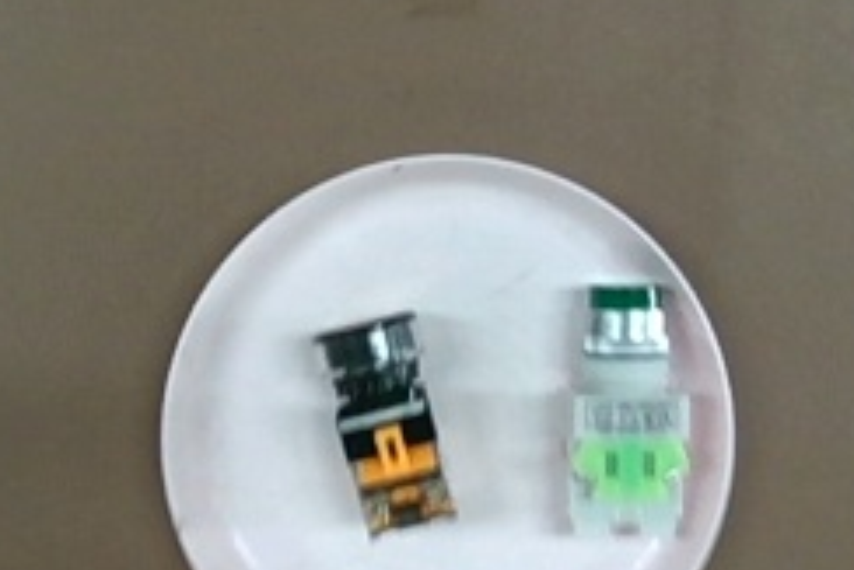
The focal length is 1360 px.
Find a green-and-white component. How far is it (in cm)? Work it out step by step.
Pixel: (631, 417)
Endpoints: (630, 285), (630, 533)
Span in pixels = 533 - 285 = 248 px
Physical span ≈ 8.1 cm
Depth = focal length · physical span / span in pixels = 1360 · 8.1 / 248 = 44.4 cm
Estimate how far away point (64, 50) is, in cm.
44.1
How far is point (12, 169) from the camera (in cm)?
44.5
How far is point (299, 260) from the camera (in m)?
0.444
